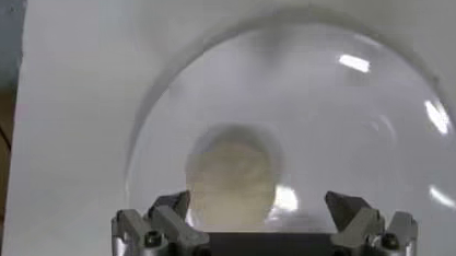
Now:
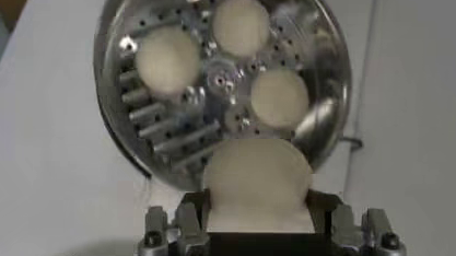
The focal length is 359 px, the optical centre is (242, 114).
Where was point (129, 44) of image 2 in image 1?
out of view
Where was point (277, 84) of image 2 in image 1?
out of view
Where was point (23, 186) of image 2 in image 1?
out of view
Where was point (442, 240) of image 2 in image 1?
out of view
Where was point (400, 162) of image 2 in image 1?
out of view
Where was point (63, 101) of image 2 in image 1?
out of view
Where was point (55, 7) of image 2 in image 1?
out of view
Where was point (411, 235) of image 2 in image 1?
out of view
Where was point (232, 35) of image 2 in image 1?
out of view
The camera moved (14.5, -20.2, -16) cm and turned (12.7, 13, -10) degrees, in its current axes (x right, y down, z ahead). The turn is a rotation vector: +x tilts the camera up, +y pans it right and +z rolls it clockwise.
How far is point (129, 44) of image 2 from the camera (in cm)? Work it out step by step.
In image 1: out of view, so can't triangulate
Depth ≈ 43.1 cm
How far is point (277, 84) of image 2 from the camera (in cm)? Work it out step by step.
In image 1: out of view, so can't triangulate
Depth ≈ 43.8 cm
